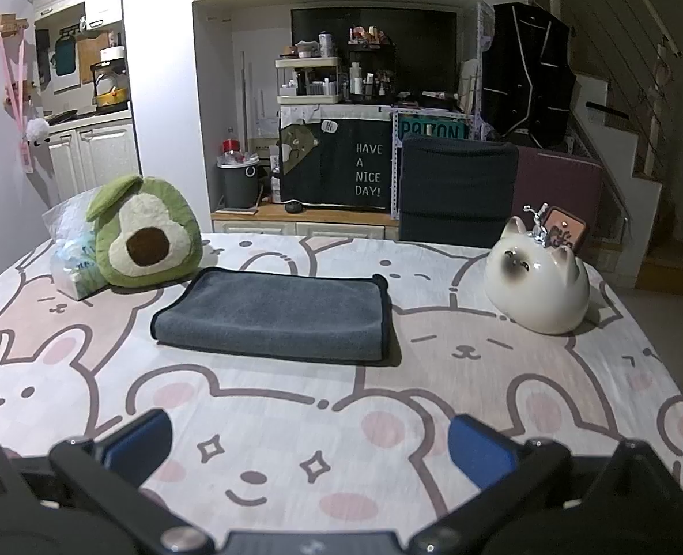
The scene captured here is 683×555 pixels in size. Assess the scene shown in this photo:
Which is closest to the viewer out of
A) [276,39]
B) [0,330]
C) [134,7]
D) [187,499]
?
[187,499]

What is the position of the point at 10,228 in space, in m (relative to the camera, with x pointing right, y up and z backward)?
(-0.978, 0.173, -0.994)

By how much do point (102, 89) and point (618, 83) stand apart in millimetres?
3026

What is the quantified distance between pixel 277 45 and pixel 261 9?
0.263 m

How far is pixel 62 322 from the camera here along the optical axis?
0.548m

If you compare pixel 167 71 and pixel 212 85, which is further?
pixel 212 85

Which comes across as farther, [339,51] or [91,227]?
[339,51]

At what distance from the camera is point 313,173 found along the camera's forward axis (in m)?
2.316

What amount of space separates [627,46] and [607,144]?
0.586 metres

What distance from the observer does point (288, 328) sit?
50.4 cm

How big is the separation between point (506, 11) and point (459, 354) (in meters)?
1.889

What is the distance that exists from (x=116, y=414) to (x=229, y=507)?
17.8 centimetres

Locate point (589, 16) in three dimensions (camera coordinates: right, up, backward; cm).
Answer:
(128.7, 136.5, -162.3)

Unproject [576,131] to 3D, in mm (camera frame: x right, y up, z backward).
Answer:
(1211, 772, -1879)

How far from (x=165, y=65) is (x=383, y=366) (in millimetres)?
2191

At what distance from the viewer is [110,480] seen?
0.065m

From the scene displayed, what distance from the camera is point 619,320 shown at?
565 millimetres

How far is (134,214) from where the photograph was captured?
2.012ft

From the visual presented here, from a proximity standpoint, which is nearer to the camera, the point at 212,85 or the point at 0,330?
the point at 0,330

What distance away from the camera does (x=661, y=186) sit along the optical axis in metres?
1.905

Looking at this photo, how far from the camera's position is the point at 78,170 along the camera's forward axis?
92.74 inches

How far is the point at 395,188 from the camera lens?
87.48 inches

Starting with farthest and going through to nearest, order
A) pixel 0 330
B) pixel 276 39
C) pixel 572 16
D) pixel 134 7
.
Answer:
pixel 276 39 > pixel 134 7 > pixel 572 16 > pixel 0 330
